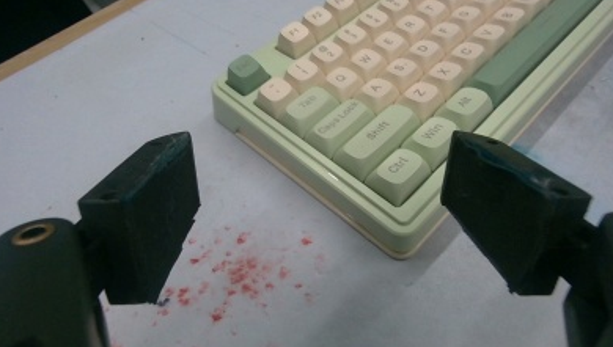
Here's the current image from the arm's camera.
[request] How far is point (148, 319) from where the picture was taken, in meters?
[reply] Approximately 0.150 meters
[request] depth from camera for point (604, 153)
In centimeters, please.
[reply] Approximately 15.7 centimeters
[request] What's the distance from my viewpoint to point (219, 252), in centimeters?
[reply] Approximately 16.4 centimeters
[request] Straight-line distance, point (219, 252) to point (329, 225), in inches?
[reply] Approximately 2.1 inches
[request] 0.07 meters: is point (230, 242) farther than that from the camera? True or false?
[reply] True
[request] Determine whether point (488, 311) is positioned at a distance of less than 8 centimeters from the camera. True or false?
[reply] False
